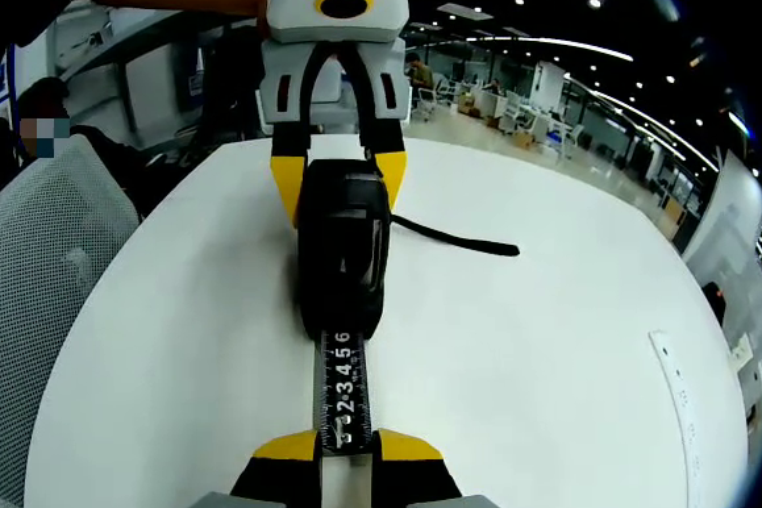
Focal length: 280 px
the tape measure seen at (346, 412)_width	0.023 m
